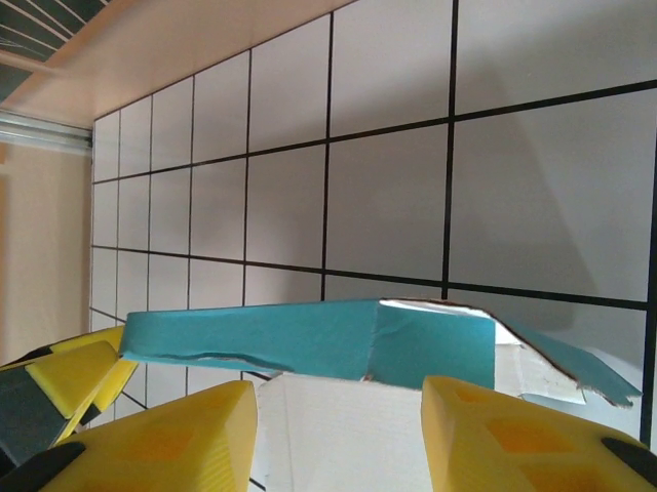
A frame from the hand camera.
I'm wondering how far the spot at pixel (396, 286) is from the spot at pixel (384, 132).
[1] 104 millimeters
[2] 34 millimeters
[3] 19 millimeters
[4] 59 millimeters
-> 1
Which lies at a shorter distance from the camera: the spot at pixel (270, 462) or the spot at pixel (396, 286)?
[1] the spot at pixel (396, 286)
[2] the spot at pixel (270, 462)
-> 1
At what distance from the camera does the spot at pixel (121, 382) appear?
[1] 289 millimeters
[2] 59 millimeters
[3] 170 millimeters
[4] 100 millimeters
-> 1
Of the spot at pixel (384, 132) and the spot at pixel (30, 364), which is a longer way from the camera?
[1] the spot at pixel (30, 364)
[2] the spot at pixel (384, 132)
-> 2
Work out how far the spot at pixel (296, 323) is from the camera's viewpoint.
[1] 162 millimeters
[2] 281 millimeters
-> 1
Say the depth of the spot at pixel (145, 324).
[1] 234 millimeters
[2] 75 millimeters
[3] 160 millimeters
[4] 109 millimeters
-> 1
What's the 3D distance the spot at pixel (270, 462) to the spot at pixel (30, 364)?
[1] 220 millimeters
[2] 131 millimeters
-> 1
